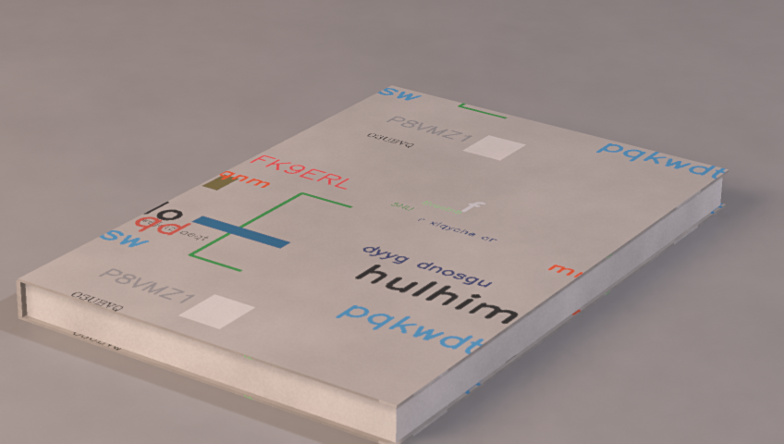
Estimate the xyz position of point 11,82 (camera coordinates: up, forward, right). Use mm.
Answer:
(63, 1030, -171)

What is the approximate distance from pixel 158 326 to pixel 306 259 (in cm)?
7.3

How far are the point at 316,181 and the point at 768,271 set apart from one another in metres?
0.177

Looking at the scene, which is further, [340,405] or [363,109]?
[363,109]

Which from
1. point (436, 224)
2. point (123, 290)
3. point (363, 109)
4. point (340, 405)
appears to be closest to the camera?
point (340, 405)

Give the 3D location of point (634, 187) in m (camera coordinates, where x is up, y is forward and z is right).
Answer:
(0.013, 0.889, 0.094)

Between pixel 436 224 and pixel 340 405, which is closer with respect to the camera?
pixel 340 405

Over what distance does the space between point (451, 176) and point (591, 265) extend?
0.310 ft

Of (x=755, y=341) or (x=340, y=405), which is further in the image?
(x=755, y=341)

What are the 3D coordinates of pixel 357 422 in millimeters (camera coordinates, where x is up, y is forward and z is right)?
(-65, 742, -11)

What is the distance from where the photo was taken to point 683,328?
814 mm

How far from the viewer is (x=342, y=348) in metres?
0.762

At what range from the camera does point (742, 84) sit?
1040 mm

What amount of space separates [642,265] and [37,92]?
0.308m

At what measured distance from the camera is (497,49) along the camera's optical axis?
107.8 cm

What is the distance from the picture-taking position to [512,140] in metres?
0.932

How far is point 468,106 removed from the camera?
0.966 m

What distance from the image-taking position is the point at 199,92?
1.021m

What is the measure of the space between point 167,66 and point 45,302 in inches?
10.45

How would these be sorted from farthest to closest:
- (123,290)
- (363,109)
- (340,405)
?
(363,109)
(123,290)
(340,405)

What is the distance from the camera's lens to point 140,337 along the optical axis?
0.786m

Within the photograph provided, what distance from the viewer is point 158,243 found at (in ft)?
2.744

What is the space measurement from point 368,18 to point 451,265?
0.319 m
